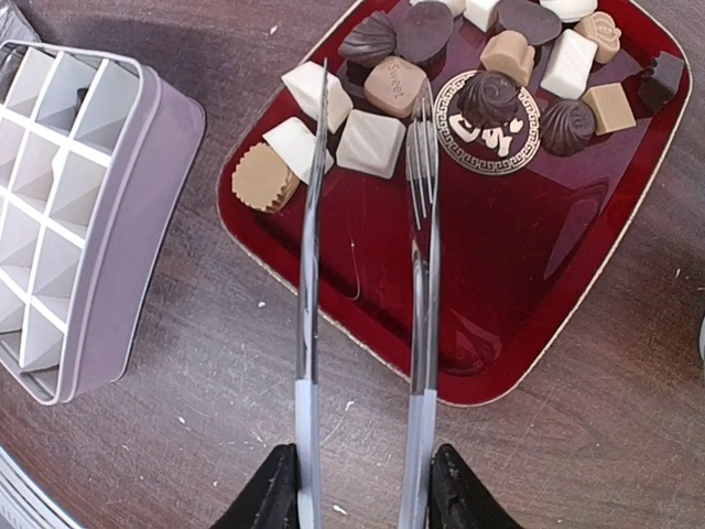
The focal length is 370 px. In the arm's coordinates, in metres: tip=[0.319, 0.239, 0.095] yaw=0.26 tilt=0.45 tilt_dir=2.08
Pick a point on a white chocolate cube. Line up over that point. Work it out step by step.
White chocolate cube: at (372, 138)
Where the gripper would land: (384, 376)
Gap right in the image ≈ -0.001 m
Gap up in the image ≈ 0.109 m
Image right, in the arm's axes = (cos(yaw), sin(yaw)) = (cos(0.26), sin(0.26)) = (0.966, 0.257)
Image up, in the arm's axes = (-sin(yaw), cos(yaw)) = (-0.257, 0.966)
Move = gap right × image right + gap up × image up = -0.001 × (0.966, 0.257) + 0.109 × (-0.257, 0.966) = (-0.029, 0.105) m
New position = tip + move = (0.319, 0.239) + (-0.029, 0.105) = (0.290, 0.344) m
Length of the move = √((-0.029)² + 0.105²) = 0.109 m
Lined up already (within 0.02 m)? 0.109 ≥ 0.02, so no
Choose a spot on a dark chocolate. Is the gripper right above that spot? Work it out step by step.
Dark chocolate: at (566, 120)
Where the gripper would land: (384, 376)
Gap right in the image ≈ 0.091 m
Gap up in the image ≈ 0.121 m
Image right, in the arm's axes = (cos(yaw), sin(yaw)) = (cos(0.26), sin(0.26)) = (0.966, 0.257)
Image up, in the arm's axes = (-sin(yaw), cos(yaw)) = (-0.257, 0.966)
Move = gap right × image right + gap up × image up = 0.091 × (0.966, 0.257) + 0.121 × (-0.257, 0.966) = (0.057, 0.140) m
New position = tip + move = (0.319, 0.239) + (0.057, 0.140) = (0.376, 0.379) m
Length of the move = √(0.057² + 0.140²) = 0.151 m
Lined up (within 0.02 m)? 0.151 ≥ 0.02, so no
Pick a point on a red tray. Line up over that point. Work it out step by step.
Red tray: at (532, 234)
Where the gripper would land: (384, 376)
Gap right in the image ≈ 0.074 m
Gap up in the image ≈ 0.068 m
Image right, in the arm's axes = (cos(yaw), sin(yaw)) = (cos(0.26), sin(0.26)) = (0.966, 0.257)
Image up, in the arm's axes = (-sin(yaw), cos(yaw)) = (-0.257, 0.966)
Move = gap right × image right + gap up × image up = 0.074 × (0.966, 0.257) + 0.068 × (-0.257, 0.966) = (0.054, 0.085) m
New position = tip + move = (0.319, 0.239) + (0.054, 0.085) = (0.373, 0.324) m
Length of the move = √(0.054² + 0.085²) = 0.101 m
Lined up already (within 0.02 m)? 0.101 ≥ 0.02, so no
